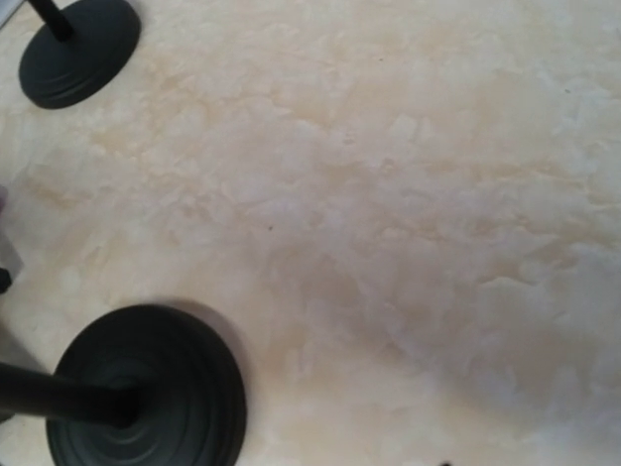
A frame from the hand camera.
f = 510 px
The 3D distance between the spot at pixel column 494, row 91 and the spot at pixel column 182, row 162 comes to 190 mm.
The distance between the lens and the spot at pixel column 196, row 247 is 279 mm.
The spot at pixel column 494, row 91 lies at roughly 273 mm from the camera.
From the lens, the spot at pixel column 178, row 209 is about 292 mm away.
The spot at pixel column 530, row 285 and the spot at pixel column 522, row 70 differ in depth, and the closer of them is the spot at pixel column 530, row 285.
